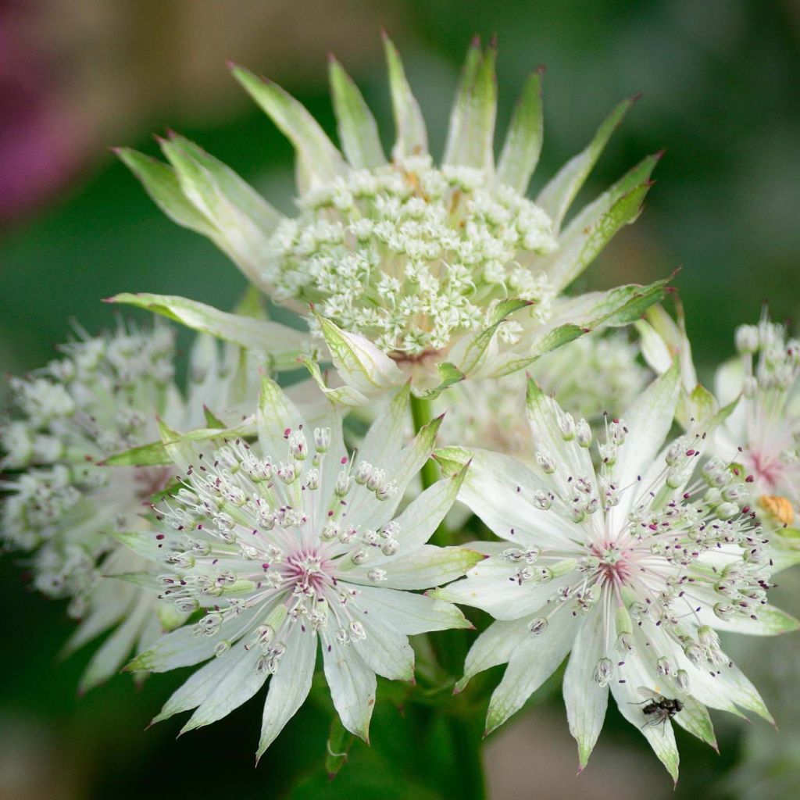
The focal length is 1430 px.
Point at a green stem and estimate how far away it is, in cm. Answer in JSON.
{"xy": [429, 465], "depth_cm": 10.4}
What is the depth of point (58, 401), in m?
0.120
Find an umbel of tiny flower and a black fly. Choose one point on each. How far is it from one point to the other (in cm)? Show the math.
Umbel of tiny flower: pixel (412, 234), depth ≈ 10.3 cm
Black fly: pixel (658, 706), depth ≈ 9.3 cm
Difference across the image ≈ 3.6 cm
Depth difference = 10.3 − 9.3 = 1.0 cm
Straight-line distance = √(difference across the image² + depth difference²) = √(3.6² + 1.0²) = 3.7 cm
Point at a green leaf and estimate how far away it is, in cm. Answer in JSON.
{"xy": [226, 326], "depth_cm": 10.5}
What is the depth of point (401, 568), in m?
0.095
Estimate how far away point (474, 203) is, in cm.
10.6
